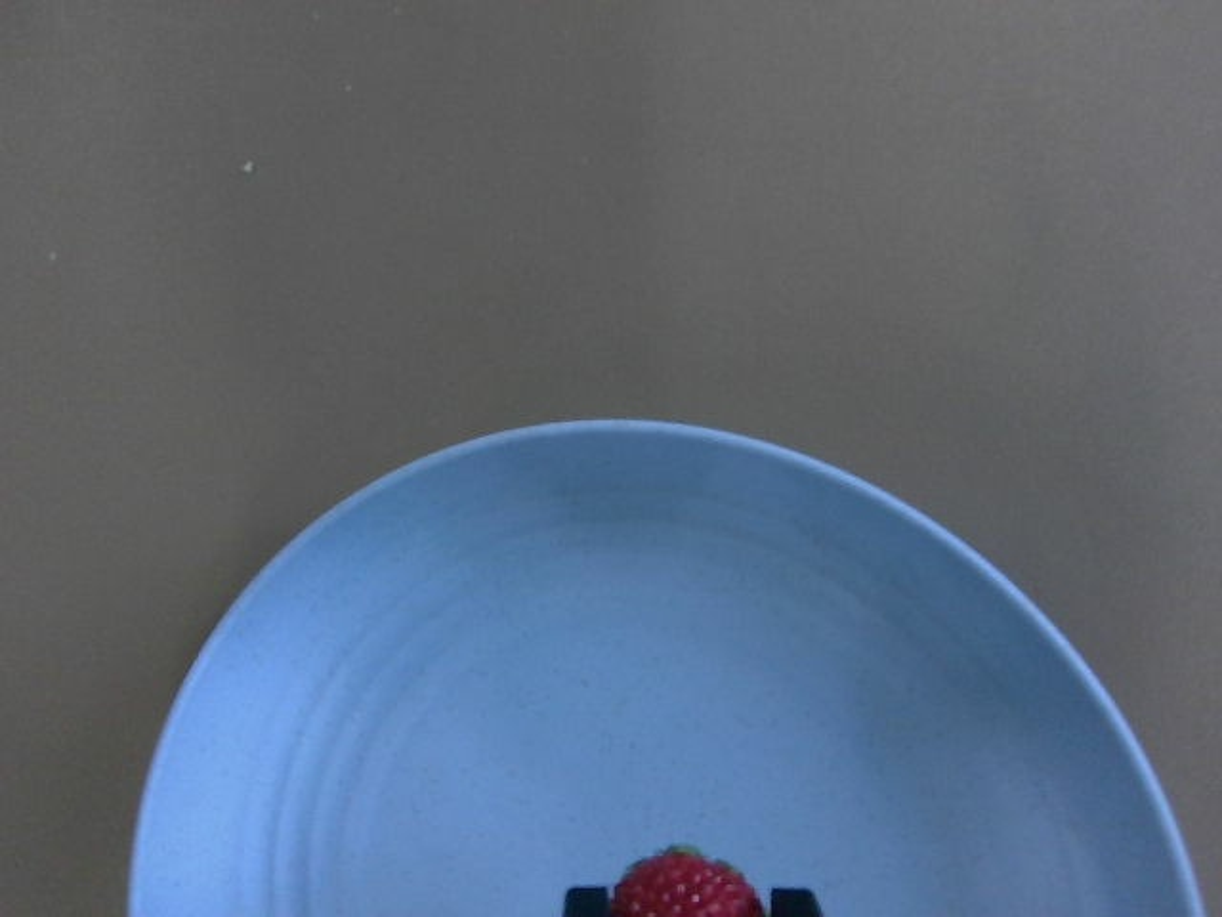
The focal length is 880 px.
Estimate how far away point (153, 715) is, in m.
0.24
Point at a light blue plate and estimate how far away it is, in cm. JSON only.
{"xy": [569, 648], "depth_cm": 21.0}
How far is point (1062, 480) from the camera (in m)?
0.19
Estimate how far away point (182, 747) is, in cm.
19.5
